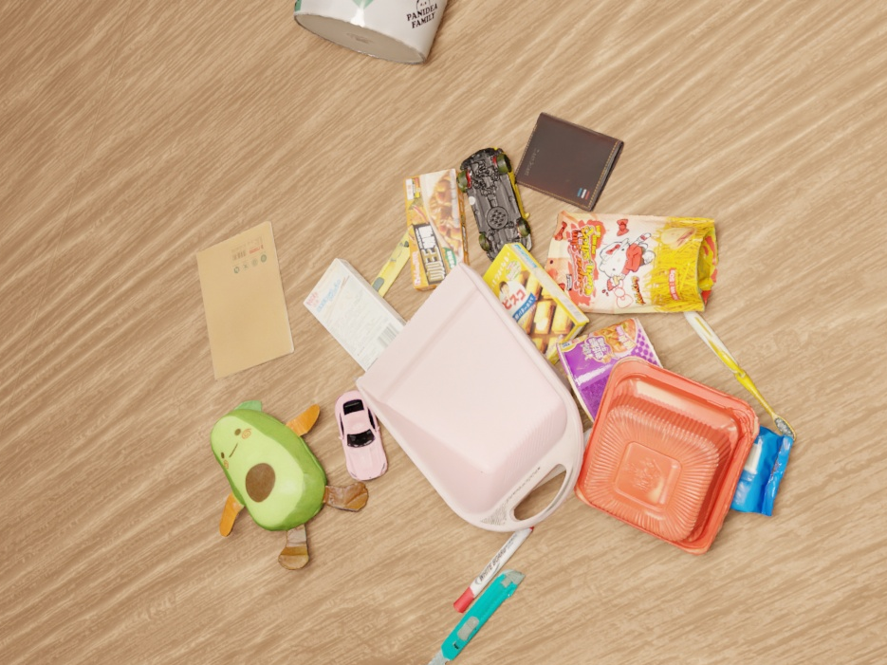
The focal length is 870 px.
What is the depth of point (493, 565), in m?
1.06
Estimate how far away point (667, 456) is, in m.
0.86
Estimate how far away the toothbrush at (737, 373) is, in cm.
97.1
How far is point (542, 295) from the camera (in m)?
1.05
